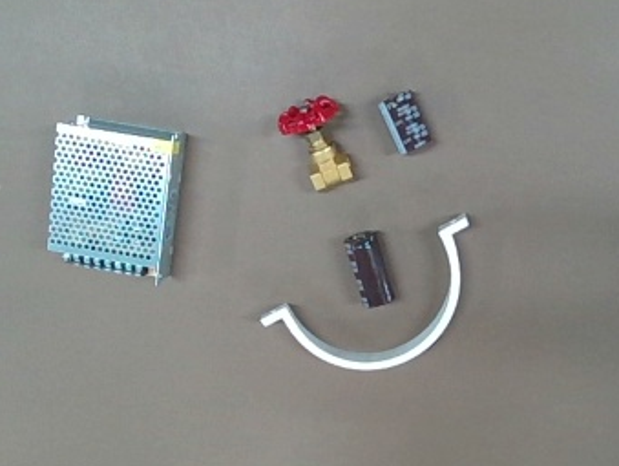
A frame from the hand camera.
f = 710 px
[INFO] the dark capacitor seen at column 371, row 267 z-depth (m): 0.603
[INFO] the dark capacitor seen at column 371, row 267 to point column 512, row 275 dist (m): 0.125
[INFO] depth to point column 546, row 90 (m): 0.583
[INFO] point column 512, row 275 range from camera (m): 0.612
